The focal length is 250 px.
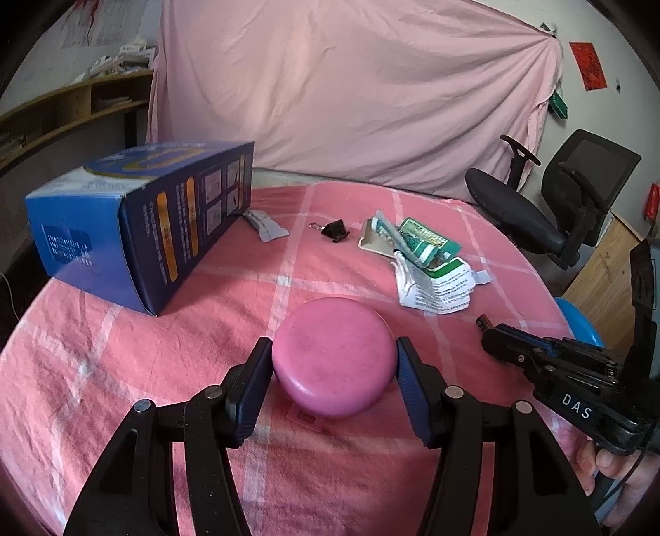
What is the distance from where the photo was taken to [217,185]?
171 mm

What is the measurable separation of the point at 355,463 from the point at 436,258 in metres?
0.17

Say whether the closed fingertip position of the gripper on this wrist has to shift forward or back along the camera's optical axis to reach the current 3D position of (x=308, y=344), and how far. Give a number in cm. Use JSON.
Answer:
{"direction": "back", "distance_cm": 2.7}

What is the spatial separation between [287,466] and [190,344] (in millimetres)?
81

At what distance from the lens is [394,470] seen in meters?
0.09

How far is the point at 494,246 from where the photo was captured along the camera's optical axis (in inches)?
11.48

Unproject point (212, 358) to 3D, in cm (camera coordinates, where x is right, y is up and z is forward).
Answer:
(-6.3, -4.2, 11.8)

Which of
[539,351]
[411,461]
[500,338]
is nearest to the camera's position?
[411,461]

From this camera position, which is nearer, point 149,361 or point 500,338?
point 149,361

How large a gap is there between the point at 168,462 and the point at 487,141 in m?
1.34

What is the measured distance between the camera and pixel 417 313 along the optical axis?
0.17m

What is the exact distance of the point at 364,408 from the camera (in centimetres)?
9.3

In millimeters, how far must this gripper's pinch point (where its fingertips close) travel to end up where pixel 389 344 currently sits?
35

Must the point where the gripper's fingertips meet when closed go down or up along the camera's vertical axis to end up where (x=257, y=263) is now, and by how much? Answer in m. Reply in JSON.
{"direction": "up", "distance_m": 0.046}

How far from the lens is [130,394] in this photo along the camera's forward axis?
8.9 cm

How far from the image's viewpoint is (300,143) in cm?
100.3

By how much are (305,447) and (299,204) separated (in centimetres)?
23.2

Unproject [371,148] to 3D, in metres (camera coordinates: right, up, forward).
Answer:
(0.180, 0.576, 1.005)

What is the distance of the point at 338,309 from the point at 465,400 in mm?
68

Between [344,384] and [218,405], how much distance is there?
0.158 ft

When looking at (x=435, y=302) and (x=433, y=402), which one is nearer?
(x=433, y=402)

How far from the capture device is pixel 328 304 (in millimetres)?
118

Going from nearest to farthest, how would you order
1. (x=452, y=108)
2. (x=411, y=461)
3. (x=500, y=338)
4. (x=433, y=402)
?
(x=433, y=402) → (x=411, y=461) → (x=500, y=338) → (x=452, y=108)

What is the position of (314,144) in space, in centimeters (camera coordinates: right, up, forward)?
(-7.0, 59.3, 101.0)

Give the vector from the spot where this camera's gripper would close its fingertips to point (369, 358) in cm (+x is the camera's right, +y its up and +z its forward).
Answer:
(1.6, 0.1, -2.9)

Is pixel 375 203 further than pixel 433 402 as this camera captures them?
Yes

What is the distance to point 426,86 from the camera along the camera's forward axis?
2.601ft
